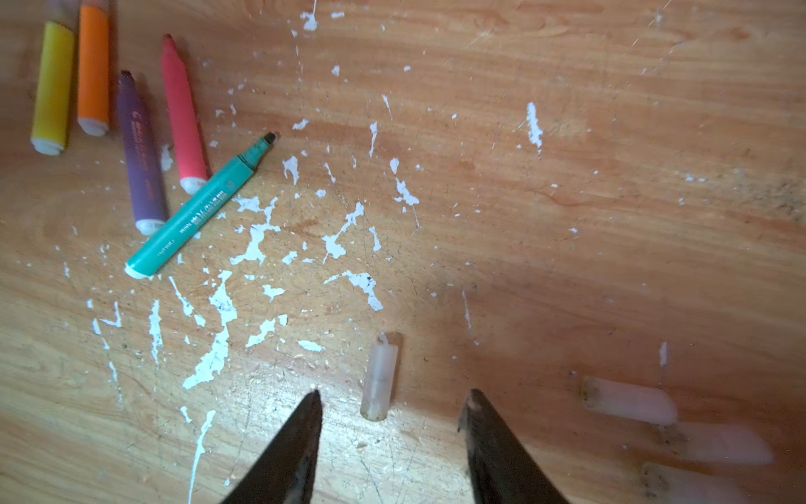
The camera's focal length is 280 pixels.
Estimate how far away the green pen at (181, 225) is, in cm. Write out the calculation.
Actual size: about 12.4 cm
Edges: (131, 276), (274, 133)
Apparent size = sqrt((274 - 131)^2 + (276 - 133)^2) = 202 px
Depth = focal length * actual size / apparent size = 280 * 12.4 / 202 = 17.2 cm
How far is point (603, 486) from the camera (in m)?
0.144
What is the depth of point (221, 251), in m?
0.187
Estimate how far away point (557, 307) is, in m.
0.160
